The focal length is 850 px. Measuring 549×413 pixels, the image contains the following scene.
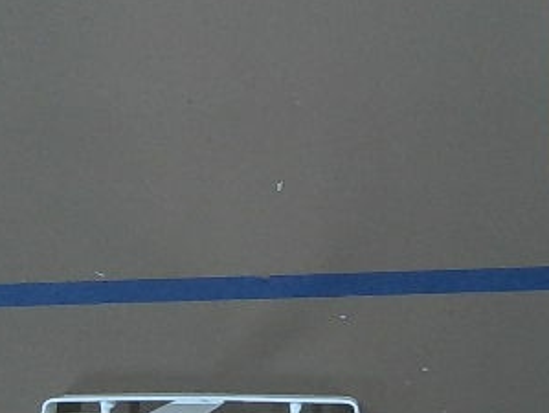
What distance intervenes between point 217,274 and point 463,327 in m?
0.108

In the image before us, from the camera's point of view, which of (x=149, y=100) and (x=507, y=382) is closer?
(x=507, y=382)

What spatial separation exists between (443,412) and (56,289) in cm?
17.6

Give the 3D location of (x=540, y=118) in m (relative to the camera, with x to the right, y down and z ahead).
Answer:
(0.114, -0.038, 0.362)

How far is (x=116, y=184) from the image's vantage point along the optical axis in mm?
381

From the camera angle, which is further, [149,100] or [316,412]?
[149,100]

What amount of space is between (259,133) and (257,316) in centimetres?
8.0

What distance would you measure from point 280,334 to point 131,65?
0.447ft

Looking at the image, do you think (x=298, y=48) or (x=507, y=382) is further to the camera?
(x=298, y=48)

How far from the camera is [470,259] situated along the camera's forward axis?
35.9 cm

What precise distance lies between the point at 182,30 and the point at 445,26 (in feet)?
0.378

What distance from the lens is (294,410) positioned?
13.89 inches

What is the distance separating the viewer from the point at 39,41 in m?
0.393

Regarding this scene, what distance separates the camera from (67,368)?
0.374 meters

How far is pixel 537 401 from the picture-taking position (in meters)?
0.349

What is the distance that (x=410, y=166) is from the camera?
1.202ft

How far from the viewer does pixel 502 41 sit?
0.368m

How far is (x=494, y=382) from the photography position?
35.2 cm

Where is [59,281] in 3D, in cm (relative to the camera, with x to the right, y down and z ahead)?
(-9.4, 3.3, 37.9)

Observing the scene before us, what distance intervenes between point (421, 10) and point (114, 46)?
0.136 m

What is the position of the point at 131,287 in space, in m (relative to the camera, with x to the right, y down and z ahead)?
(-0.062, 0.035, 0.375)
